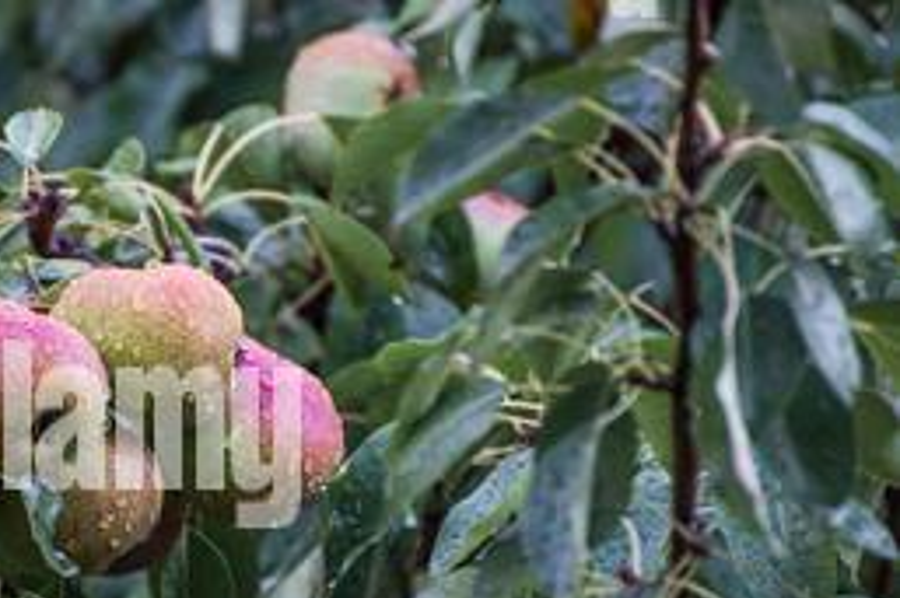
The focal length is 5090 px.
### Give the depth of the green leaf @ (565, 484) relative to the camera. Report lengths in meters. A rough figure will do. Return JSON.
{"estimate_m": 1.43}

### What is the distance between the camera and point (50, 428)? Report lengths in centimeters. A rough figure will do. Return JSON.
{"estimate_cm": 156}

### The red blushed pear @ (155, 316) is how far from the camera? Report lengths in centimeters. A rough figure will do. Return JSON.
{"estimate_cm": 159}

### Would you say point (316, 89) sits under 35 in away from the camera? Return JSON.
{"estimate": false}

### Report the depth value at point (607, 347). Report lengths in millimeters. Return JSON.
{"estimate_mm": 1482}

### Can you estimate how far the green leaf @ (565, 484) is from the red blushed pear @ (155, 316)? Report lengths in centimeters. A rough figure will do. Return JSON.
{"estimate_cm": 20}

